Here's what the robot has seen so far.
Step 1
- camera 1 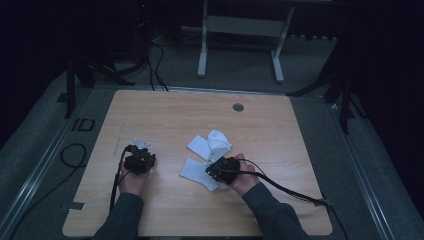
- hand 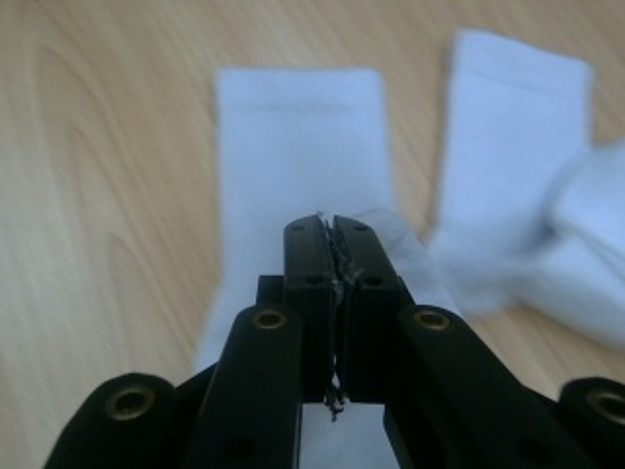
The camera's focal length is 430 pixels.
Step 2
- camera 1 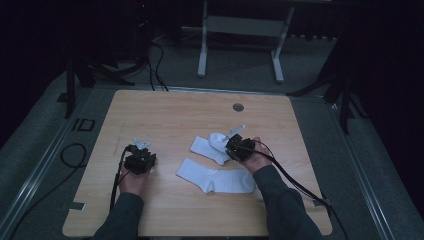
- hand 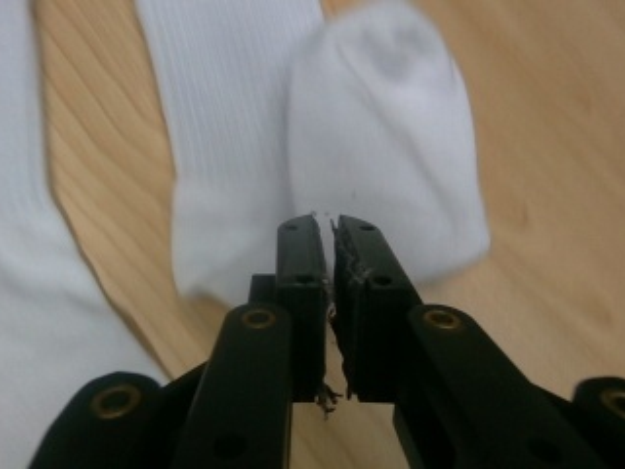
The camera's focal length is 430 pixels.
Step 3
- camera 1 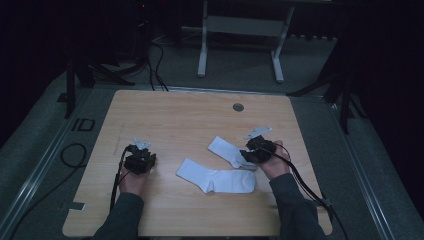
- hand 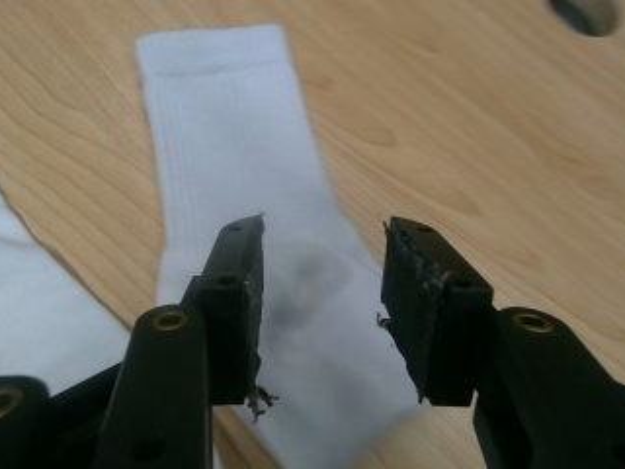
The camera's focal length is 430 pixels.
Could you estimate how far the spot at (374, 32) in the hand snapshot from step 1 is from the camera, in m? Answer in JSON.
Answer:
{"answer_m": 0.205}
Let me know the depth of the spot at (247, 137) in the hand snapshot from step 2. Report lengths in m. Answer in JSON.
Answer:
{"answer_m": 0.154}
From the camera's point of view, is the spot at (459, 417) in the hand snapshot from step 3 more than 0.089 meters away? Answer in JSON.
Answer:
{"answer": true}
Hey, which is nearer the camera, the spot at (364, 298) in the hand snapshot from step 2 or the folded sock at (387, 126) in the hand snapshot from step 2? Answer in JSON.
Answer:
{"answer": "spot at (364, 298) in the hand snapshot from step 2"}
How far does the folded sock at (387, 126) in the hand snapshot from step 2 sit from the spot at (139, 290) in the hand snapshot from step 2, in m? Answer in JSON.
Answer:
{"answer_m": 0.106}
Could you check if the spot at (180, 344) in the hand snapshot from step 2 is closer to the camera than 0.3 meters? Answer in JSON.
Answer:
{"answer": true}
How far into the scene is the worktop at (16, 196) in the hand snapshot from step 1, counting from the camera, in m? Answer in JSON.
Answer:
{"answer_m": 0.149}
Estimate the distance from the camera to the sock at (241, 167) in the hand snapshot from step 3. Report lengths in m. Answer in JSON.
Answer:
{"answer_m": 0.182}
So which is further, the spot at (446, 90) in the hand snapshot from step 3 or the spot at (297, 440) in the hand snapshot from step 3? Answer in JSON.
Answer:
{"answer": "spot at (446, 90) in the hand snapshot from step 3"}
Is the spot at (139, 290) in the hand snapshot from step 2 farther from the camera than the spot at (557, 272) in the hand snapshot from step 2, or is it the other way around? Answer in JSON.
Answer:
{"answer": "spot at (557, 272) in the hand snapshot from step 2"}
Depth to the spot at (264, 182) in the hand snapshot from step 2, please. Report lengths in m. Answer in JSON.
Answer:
{"answer_m": 0.152}
